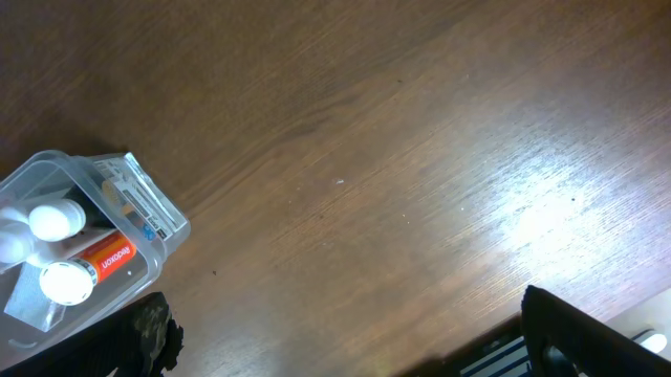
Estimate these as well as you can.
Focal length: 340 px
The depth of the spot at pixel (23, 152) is 35.8 centimetres.
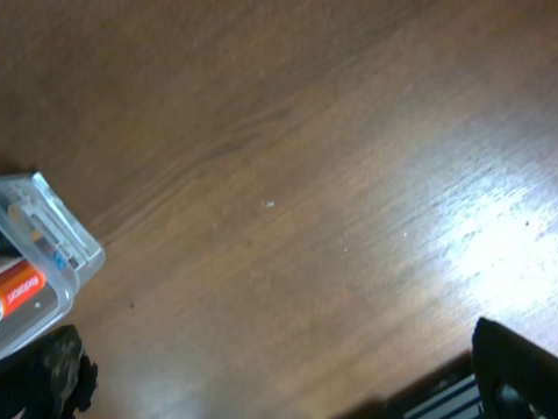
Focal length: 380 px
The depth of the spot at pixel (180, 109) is 33.9 centimetres.
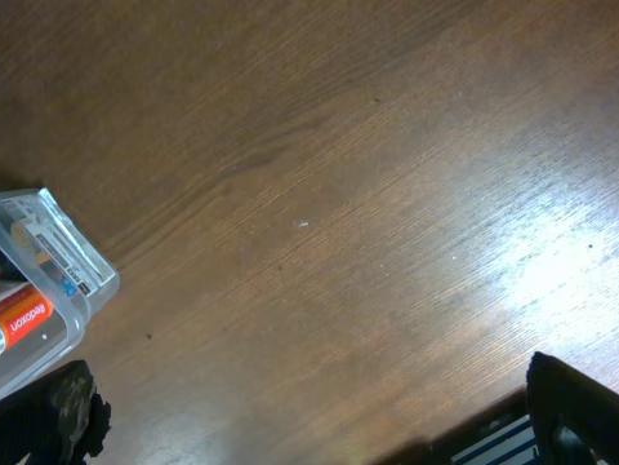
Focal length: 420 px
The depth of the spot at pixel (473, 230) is 36.4 centimetres.
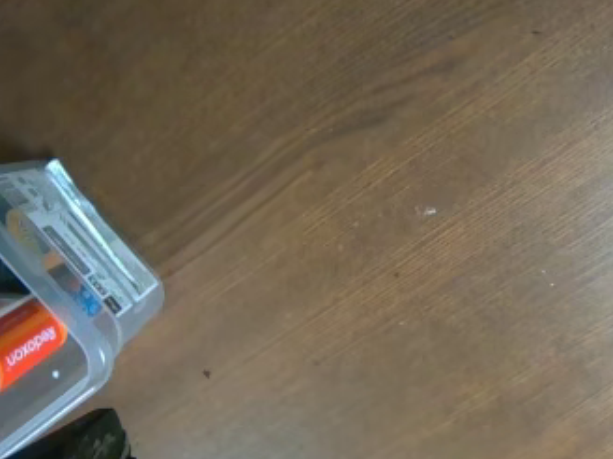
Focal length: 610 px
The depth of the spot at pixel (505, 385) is 37.1 centimetres.
